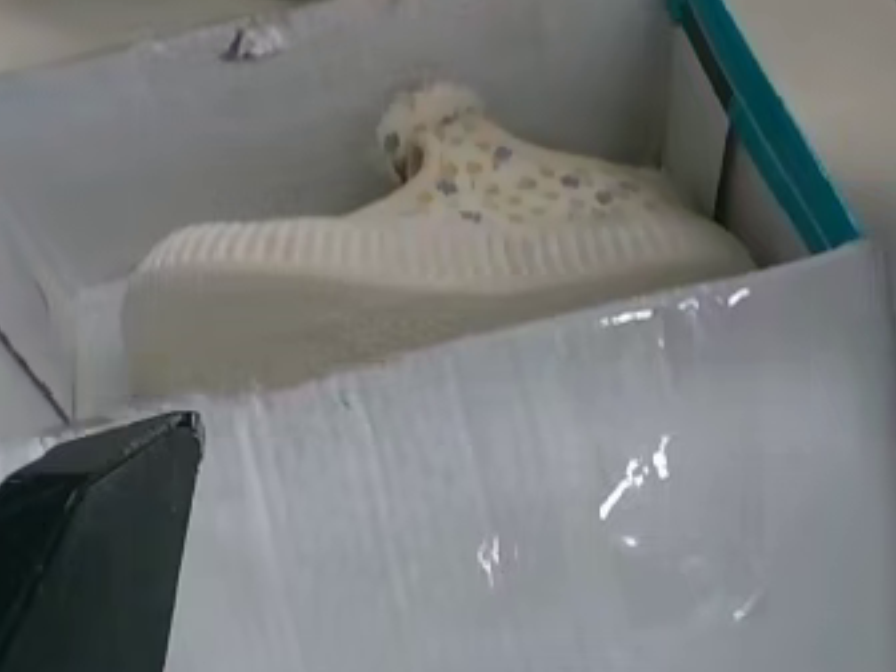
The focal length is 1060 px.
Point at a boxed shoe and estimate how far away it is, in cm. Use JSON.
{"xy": [414, 246], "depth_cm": 26.7}
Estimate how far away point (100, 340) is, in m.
0.340
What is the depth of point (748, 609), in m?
0.221
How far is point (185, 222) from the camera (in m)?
0.328
